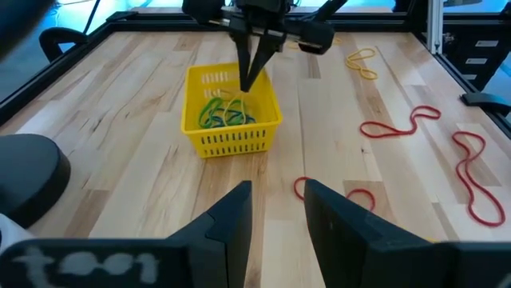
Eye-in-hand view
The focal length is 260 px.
What forward distance along the gripper's pointing direction separates the fingertips from the yellow bin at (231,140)?
[A] 101 mm
[B] 190 mm
Answer:
[B] 190 mm
So is the yellow bin left of the fingers, or right of them?
[A] right
[B] left
Answer:
[B] left
